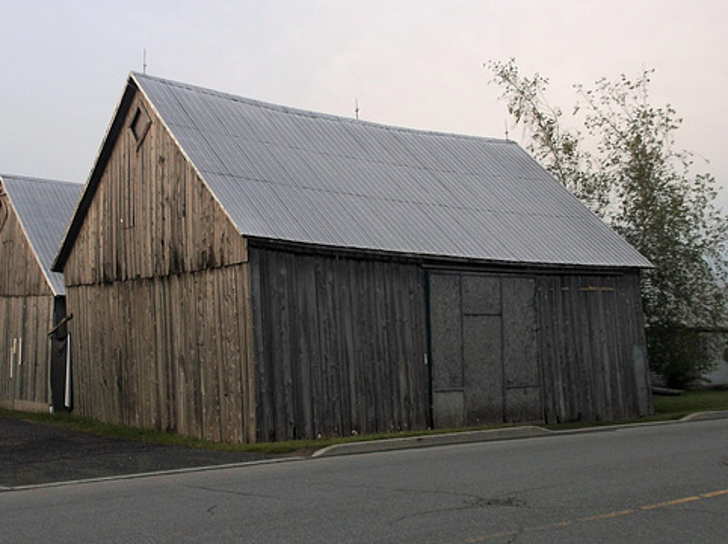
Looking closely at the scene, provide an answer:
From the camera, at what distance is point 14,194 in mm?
31208

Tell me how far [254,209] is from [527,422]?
902 cm

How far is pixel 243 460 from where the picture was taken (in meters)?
14.4

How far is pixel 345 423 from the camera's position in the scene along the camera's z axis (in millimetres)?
18683

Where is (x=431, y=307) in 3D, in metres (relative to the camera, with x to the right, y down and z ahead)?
(1.55, 0.82, 20.77)

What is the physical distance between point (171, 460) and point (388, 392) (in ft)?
20.9

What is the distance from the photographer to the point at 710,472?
11225mm

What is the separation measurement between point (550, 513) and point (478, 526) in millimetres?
988

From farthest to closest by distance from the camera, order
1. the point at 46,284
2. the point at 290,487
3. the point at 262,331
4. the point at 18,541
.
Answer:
the point at 46,284 > the point at 262,331 > the point at 290,487 > the point at 18,541

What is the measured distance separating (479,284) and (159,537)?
49.1ft

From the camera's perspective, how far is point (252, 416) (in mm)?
17190

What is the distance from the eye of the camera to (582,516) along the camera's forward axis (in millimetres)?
8377

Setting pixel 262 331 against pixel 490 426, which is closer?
pixel 262 331

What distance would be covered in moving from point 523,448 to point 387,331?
17.9 ft

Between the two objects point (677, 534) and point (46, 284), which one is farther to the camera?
point (46, 284)

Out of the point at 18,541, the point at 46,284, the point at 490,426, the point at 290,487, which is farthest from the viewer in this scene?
the point at 46,284

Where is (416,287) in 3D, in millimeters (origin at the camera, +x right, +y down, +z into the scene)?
(1184, 360, 20492)

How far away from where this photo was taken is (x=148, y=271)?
69.3 ft

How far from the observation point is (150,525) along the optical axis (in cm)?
829

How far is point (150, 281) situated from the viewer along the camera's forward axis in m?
21.1

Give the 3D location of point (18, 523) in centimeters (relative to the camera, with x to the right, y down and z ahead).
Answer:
(-329, 240, 859)

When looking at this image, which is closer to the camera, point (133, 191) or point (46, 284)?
point (133, 191)

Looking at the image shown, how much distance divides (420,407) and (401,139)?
385 inches
